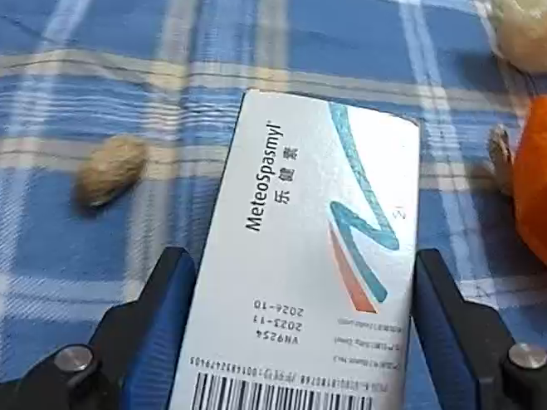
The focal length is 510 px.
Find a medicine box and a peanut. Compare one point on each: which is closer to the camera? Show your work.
Medicine box: at (306, 270), depth: about 11.2 cm
Peanut: at (109, 168), depth: about 14.2 cm
Comparison: 11.2 < 14.2
Answer: medicine box
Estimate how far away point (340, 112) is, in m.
0.137
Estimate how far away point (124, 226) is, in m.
0.144
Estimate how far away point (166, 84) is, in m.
0.180
